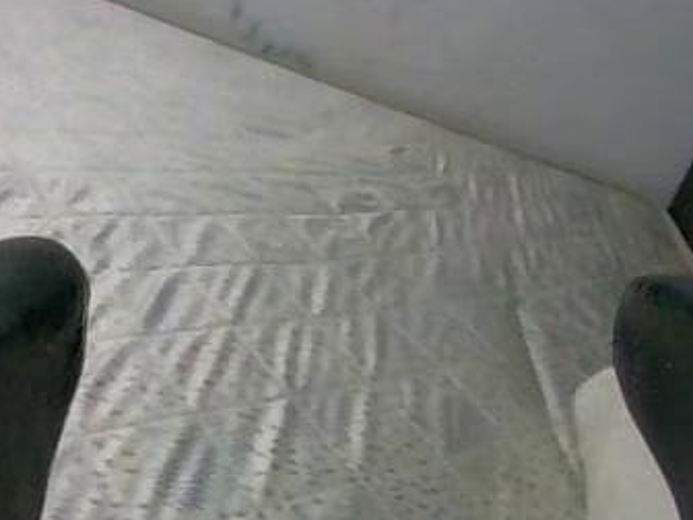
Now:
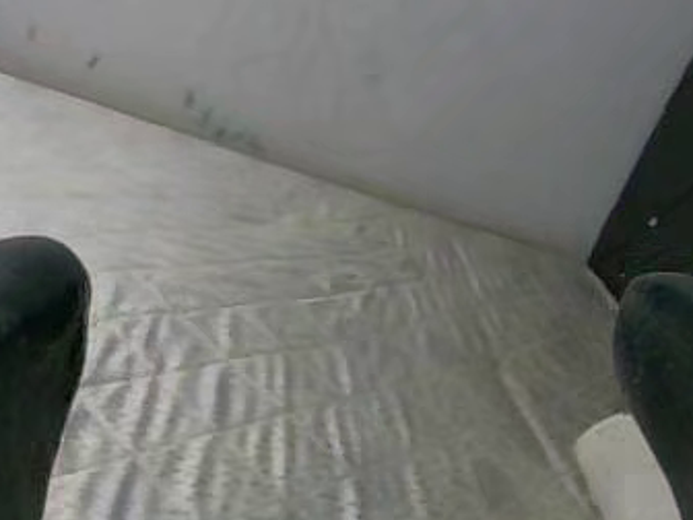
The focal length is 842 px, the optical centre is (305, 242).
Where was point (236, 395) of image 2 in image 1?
[179, 302]
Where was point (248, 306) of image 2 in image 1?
[232, 216]
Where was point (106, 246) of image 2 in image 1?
[94, 146]
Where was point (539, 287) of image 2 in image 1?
[598, 227]
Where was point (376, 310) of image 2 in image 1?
[386, 233]
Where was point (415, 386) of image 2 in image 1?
[402, 314]
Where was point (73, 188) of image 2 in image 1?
[78, 89]
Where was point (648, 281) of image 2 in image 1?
on the gripper
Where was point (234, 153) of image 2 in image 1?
[278, 69]
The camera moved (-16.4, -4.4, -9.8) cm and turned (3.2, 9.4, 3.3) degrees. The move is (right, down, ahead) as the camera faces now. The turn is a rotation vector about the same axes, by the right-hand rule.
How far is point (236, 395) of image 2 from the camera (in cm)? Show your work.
Same point in image 1: (179, 302)
Lens distortion: small
Corrected for the turn = (179, 302) rotated by (-3.2, -9.4, -3.3) degrees = (37, 364)
Disparity in x = 37 − 236 = -199 px
Pixels from centre = 37 − 305 = -268 px
Depth = (focal length × move right − pixels from centre × move ahead) ÷ disparity = (842 × (-16.4) − (-268) × (-9.8)) ÷ (-199) = (-13808.8 − 2626.4) ÷ (-199) = -16435.2 ÷ (-199) = 82.6 cm
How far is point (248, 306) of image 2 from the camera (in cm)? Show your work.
Same point in image 1: (232, 216)
Lens distortion: small
Corrected for the turn = (232, 216) rotated by (-3.2, -9.4, -3.3) degrees = (90, 271)
Disparity in x = 90 − 248 = -158 px
Pixels from centre = 90 − 305 = -215 px
Depth = (focal length × move right − pixels from centre × move ahead) ÷ disparity = (842 × (-16.4) − (-215) × (-9.8)) ÷ (-158) = (-13808.8 − 2107) ÷ (-158) = -15915.8 ÷ (-158) = 100.7 cm
